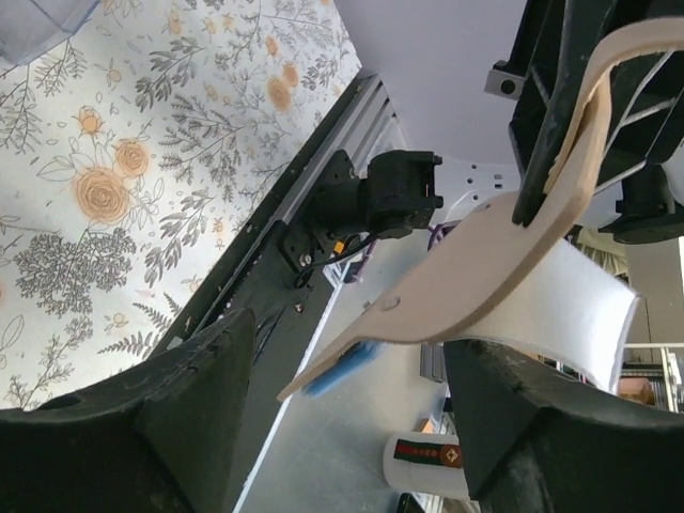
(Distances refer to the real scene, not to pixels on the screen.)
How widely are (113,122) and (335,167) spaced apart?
298 mm

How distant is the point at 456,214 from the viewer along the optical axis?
1.555 feet

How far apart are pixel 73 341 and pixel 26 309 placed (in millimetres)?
36

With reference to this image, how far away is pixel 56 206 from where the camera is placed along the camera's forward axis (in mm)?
312

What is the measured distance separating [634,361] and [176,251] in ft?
14.446

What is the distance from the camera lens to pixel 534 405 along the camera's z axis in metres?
0.074

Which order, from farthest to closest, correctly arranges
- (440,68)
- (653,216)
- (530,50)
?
(440,68) > (653,216) > (530,50)

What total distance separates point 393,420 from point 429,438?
81 mm

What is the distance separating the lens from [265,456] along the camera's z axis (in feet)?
1.449

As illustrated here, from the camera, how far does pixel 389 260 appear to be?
0.710m

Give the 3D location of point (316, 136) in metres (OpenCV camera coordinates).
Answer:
(-0.032, -0.155, 0.594)

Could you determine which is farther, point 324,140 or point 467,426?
point 324,140

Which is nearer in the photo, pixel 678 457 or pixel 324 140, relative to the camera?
pixel 678 457

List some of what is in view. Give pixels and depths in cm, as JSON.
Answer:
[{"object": "card holder", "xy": [476, 280], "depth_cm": 12.1}]

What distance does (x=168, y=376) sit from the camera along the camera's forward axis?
0.293 ft

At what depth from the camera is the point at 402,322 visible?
5.18 inches

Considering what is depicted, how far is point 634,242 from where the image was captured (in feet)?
1.576

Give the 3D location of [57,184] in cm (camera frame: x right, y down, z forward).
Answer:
(-19.4, -4.9, 31.5)
